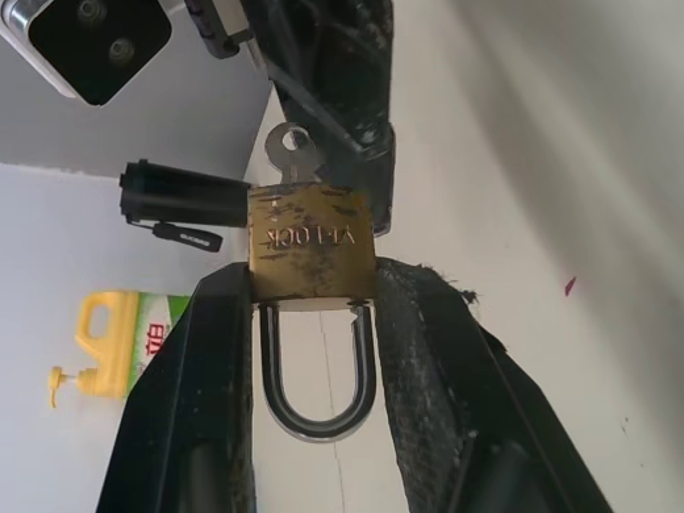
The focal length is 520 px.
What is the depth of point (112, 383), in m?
0.663
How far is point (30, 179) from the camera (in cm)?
90.9
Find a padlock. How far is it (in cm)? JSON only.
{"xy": [313, 259], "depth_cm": 9.3}
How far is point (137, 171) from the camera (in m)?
0.683
